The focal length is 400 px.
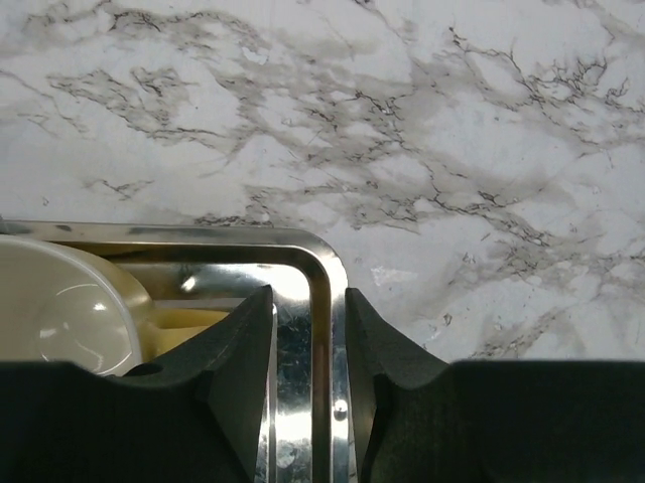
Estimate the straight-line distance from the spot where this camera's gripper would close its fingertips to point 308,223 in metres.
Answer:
0.100

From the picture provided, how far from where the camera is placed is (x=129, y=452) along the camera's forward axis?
0.143 ft

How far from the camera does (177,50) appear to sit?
22.9 cm

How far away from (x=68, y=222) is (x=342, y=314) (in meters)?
0.155

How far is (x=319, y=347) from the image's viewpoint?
236mm

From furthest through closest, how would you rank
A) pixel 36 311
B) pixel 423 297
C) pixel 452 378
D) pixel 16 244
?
1. pixel 423 297
2. pixel 36 311
3. pixel 16 244
4. pixel 452 378

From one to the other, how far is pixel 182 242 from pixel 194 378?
160mm

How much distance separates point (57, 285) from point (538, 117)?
0.339m

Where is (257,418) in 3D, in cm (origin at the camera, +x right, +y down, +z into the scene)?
(-1.8, 4.5, 10.3)

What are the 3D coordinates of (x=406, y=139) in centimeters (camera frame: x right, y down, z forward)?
(5.5, -7.2, 26.7)

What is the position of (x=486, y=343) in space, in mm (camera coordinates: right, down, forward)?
(112, 68, 274)

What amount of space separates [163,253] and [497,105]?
0.252 metres

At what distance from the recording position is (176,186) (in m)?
0.223

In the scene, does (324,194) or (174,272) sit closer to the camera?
(174,272)

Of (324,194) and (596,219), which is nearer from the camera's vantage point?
(324,194)

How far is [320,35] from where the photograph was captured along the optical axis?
254 mm

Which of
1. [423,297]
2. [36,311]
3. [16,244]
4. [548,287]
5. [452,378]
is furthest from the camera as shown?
[548,287]

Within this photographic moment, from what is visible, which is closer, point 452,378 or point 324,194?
point 452,378

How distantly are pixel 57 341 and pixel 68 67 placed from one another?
14.6cm

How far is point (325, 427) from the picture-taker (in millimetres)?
232

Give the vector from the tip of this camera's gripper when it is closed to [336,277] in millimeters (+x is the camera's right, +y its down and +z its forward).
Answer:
(13, -1, 86)

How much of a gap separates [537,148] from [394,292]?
162 millimetres

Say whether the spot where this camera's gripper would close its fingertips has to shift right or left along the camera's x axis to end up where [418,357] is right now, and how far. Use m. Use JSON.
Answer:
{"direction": "right", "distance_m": 0.026}

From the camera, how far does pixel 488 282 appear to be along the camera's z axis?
27.8 centimetres

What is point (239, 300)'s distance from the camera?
0.750 ft

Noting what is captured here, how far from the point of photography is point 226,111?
0.234 meters

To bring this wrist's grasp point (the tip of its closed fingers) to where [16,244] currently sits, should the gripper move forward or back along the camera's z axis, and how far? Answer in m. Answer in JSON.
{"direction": "back", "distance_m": 0.038}
